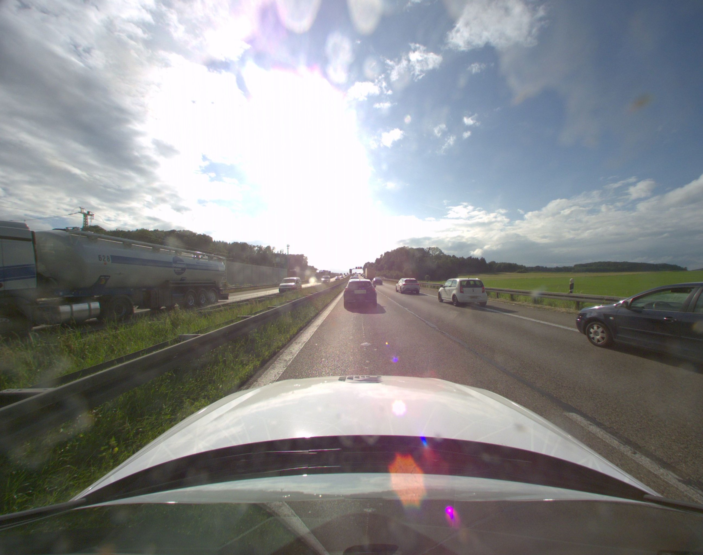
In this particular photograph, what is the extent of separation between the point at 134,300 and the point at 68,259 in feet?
11.1

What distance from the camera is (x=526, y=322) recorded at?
8.69m

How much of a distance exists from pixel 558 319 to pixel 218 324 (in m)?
10.6

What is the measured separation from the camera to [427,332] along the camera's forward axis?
7.10m

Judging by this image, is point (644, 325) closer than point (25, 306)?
Yes

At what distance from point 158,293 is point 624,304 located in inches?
740

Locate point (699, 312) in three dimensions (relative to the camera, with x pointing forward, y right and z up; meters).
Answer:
(4.06, 5.29, -0.55)

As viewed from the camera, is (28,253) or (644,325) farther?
(28,253)

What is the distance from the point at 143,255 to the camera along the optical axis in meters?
13.3

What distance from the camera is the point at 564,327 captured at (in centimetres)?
772

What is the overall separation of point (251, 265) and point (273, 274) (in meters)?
15.2

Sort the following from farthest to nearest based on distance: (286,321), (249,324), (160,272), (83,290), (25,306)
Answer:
(160,272), (83,290), (25,306), (286,321), (249,324)

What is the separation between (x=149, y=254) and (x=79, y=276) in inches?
151

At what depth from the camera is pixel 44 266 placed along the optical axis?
29.9 feet

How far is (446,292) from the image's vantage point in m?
15.0

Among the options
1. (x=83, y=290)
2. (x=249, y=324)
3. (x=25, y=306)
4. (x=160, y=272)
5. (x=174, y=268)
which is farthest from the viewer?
(x=174, y=268)

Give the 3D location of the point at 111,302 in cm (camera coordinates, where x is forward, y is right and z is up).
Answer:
(1146, -1066, -114)

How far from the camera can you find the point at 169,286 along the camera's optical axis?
1558 cm

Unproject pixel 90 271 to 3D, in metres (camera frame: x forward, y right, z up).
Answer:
(11.42, -11.53, 0.19)

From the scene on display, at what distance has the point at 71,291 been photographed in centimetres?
979

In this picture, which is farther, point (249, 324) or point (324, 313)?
point (324, 313)

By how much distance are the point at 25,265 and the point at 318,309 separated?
32.0 ft

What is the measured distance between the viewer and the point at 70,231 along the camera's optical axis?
32.6 ft
